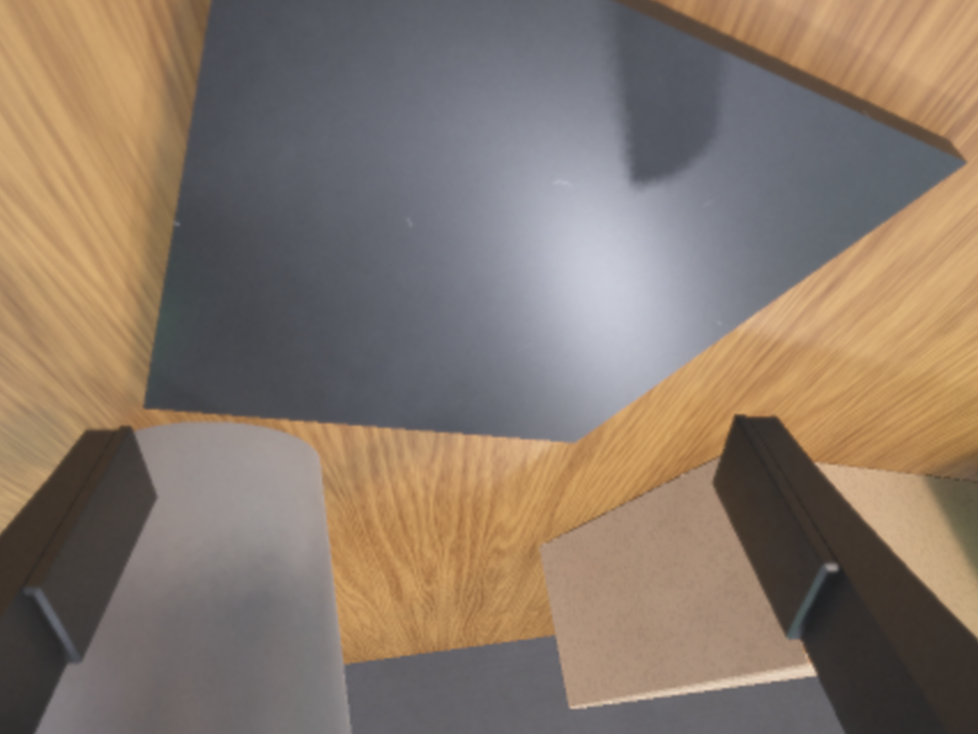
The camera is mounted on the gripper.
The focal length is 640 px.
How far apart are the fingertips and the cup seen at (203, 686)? roughly 5.9 cm
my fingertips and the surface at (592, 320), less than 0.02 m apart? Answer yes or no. no
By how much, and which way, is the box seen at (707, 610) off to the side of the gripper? right by 8.1 cm
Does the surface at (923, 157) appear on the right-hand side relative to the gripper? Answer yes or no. yes
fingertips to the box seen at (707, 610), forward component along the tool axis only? roughly 4.0 cm
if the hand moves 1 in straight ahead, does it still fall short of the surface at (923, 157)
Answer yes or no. no
